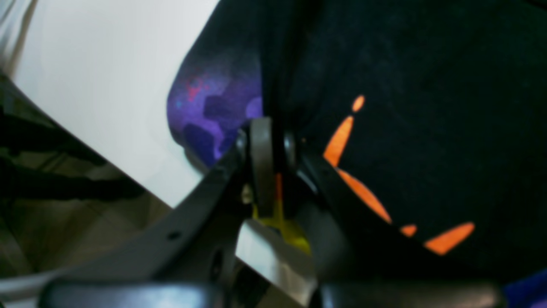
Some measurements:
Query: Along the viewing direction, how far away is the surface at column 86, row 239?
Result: Depth: 1061 mm.
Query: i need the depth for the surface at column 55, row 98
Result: Around 197 mm.
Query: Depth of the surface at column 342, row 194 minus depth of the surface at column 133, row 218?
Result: Something like -939 mm.
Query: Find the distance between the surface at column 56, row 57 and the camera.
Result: It's about 203 mm away.
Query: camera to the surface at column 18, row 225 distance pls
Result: 1189 mm.
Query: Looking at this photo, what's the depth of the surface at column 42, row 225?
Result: The surface at column 42, row 225 sits about 1144 mm away.
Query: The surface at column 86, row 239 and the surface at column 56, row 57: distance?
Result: 1187 mm or so.
